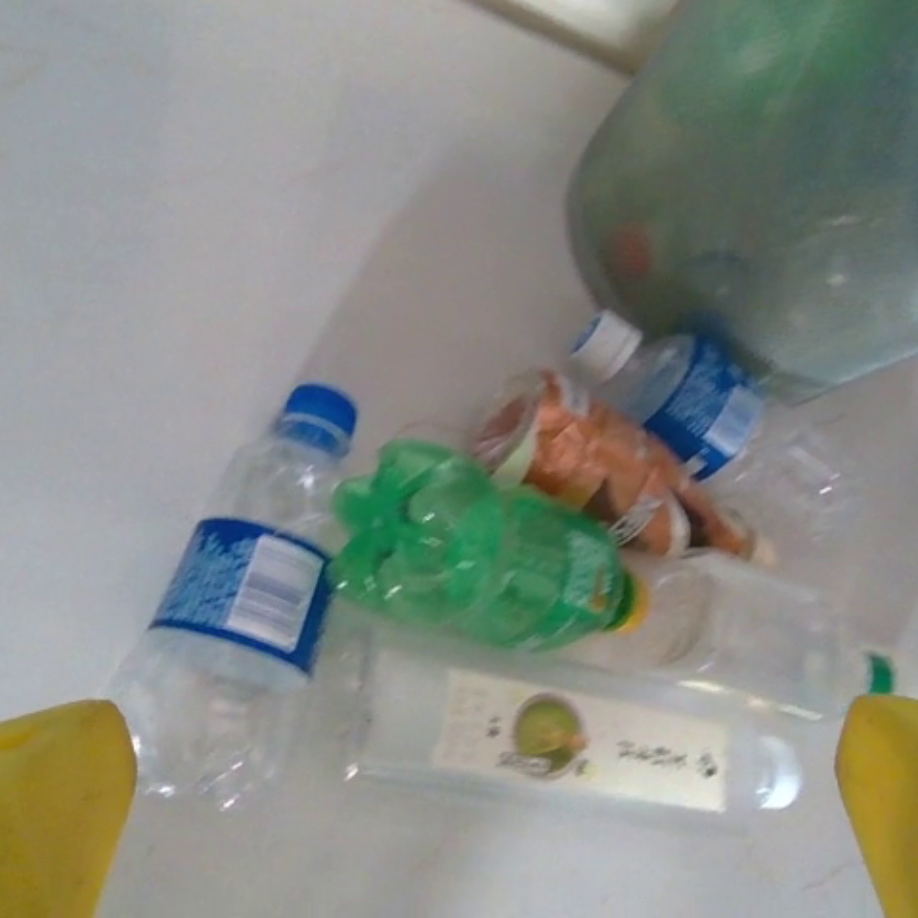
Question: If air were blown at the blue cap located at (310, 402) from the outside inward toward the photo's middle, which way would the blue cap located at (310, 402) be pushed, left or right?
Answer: right

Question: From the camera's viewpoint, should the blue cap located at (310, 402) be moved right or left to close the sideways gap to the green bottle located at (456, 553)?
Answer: right

